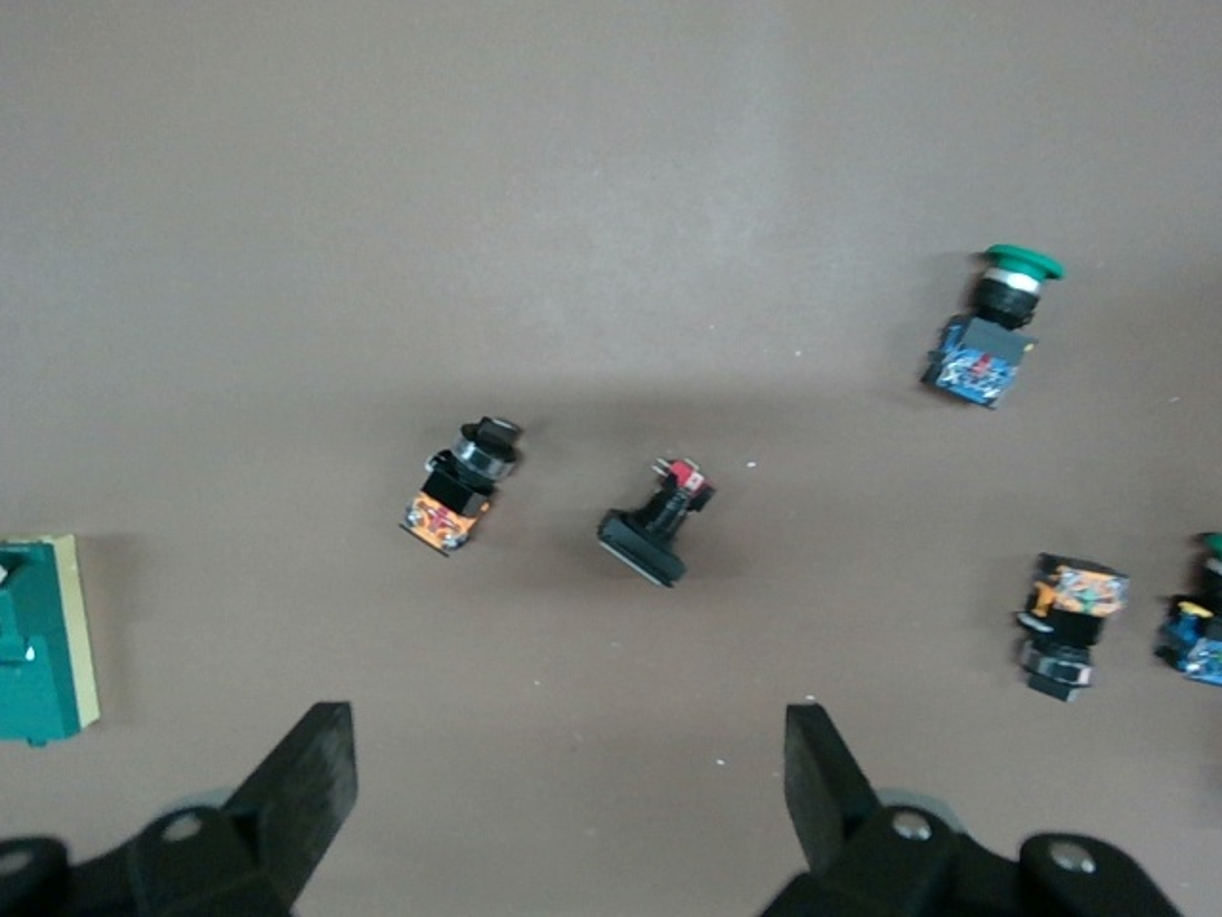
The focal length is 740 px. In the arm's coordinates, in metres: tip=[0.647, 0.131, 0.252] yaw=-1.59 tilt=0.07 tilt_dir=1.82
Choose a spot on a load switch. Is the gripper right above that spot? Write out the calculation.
Load switch: at (39, 642)
Spot straight below the gripper: (623, 508)
Gap right in the image ~ -0.339 m
Gap up in the image ~ -0.078 m
Image right, in the arm's axes = (cos(yaw), sin(yaw)) = (cos(-1.59), sin(-1.59)) = (-0.019, -1.000)
Image up, in the arm's axes = (-sin(yaw), cos(yaw)) = (1.000, -0.019)
Move = gap right * image right + gap up * image up = -0.339 * (-0.019, -1.000) + (-0.078) * (1.000, -0.019) = (-0.072, 0.340) m
Goal = tip + move = (0.647, 0.131) + (-0.072, 0.340) = (0.575, 0.471) m
Length of the move = sqrt((-0.072)**2 + 0.340**2) = 0.348 m
Lined up (within 0.02 m)? 0.348 >= 0.02, so no
